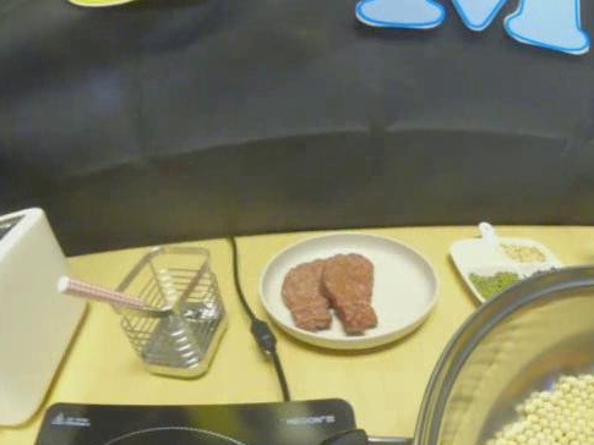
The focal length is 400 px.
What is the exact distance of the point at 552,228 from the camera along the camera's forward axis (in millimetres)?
617

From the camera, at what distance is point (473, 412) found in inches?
6.35

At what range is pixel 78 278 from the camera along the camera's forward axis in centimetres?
58.0

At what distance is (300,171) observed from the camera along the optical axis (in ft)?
1.931

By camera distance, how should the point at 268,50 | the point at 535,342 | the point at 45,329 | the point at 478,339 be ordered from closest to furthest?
the point at 478,339 → the point at 535,342 → the point at 45,329 → the point at 268,50

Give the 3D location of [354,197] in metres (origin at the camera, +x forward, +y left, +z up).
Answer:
(0.609, -0.088, 0.046)

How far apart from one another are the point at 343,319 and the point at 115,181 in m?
0.428

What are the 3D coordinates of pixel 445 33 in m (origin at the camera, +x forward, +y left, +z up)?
(0.490, -0.194, 0.332)

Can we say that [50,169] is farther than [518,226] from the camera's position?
No

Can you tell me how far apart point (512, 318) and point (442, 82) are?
1.551ft

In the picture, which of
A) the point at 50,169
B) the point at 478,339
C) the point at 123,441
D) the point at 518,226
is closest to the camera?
the point at 478,339

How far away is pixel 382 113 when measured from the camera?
0.548 m

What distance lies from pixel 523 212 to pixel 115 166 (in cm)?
68.4

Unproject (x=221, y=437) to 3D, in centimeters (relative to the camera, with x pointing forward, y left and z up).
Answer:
(25.4, 6.6, -18.0)

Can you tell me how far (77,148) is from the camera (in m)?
0.545

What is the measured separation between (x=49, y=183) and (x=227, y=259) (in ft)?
1.152

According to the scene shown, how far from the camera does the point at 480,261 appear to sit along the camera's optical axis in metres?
0.503

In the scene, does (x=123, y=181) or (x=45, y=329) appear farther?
(x=123, y=181)

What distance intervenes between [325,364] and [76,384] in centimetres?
29.7

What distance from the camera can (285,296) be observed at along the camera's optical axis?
47.0 cm

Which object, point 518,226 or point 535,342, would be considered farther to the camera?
point 518,226

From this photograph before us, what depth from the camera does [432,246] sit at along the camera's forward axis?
1.891ft

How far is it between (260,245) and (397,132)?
28.5 cm
